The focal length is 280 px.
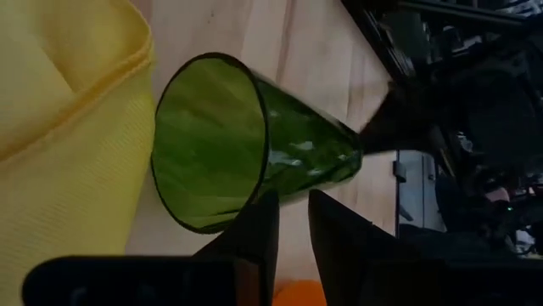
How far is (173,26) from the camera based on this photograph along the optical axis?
0.180 meters

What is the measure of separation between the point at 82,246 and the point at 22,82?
0.209 feet

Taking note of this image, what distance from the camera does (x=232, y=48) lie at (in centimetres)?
21.5

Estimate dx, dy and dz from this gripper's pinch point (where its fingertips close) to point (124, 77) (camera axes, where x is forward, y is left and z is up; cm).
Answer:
(0.4, 7.2, 5.2)

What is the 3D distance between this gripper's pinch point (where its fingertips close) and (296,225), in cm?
14.8

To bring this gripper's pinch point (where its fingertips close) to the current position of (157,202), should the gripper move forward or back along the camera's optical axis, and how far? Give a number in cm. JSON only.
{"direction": "forward", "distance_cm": 5.0}

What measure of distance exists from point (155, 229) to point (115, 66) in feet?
0.302

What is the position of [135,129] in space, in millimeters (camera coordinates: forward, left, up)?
(130, 66, 12)

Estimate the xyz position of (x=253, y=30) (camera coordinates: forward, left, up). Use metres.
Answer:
(0.235, 0.017, 0.108)

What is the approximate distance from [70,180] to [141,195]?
52mm

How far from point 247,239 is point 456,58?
24.5cm

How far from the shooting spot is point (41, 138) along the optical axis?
9.4cm

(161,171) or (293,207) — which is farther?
(293,207)

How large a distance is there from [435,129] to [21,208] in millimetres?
274

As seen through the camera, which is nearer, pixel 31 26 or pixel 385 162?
pixel 31 26

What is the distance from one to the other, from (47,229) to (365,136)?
25.4 centimetres

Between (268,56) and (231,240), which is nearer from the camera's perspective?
(231,240)

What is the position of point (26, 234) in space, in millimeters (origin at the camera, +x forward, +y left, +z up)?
(91, 83, -26)

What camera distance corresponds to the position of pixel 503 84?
20.5 centimetres

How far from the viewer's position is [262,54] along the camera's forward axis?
0.791 feet

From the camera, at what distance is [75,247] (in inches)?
4.16

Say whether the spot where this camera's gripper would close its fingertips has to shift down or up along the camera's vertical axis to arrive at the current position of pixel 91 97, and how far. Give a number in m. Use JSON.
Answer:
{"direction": "up", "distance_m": 0.042}

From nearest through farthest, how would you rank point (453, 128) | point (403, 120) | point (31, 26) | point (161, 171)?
point (31, 26) → point (161, 171) → point (453, 128) → point (403, 120)

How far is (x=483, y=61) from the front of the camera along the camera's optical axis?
0.214 m

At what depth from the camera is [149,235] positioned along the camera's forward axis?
155 mm

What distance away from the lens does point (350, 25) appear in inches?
14.90

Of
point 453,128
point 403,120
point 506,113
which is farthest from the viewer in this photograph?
point 403,120
